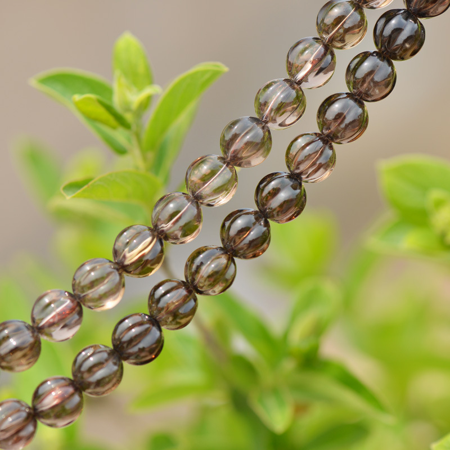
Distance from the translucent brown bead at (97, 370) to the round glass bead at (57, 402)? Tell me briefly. approx 0.8 centimetres
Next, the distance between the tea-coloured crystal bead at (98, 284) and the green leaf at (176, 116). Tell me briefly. Looks like 3.6 centimetres.
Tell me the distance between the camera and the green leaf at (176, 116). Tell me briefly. Estimated at 15.0 centimetres.
